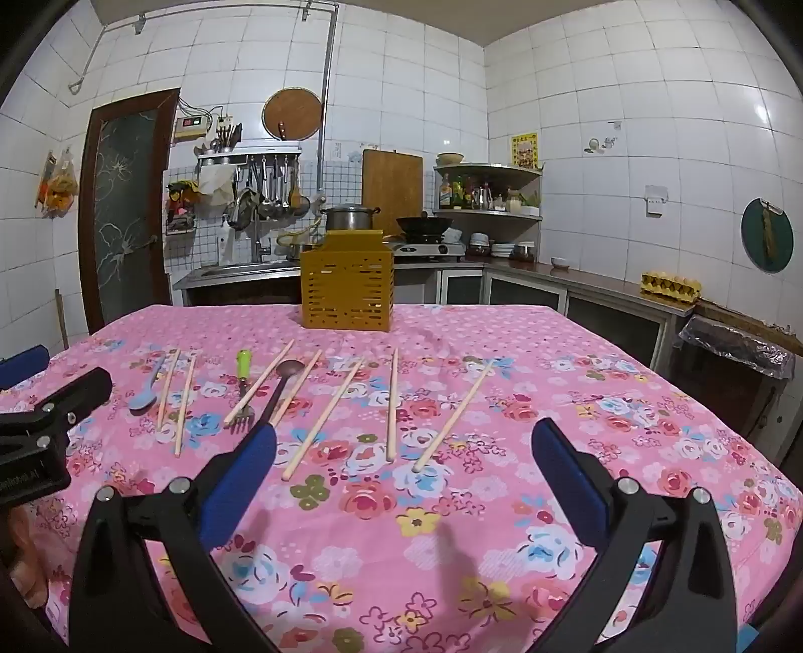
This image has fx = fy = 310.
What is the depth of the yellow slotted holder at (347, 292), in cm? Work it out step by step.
Real size: about 15.5 cm
Opposite edges: (300, 281), (393, 281)
Size in pixels = 393 - 300 = 93 px
Depth = focal length * real size / size in pixels = 310 * 15.5 / 93 = 51.7 cm
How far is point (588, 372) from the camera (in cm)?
35.2
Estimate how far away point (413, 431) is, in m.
0.25
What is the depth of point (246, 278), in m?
1.08
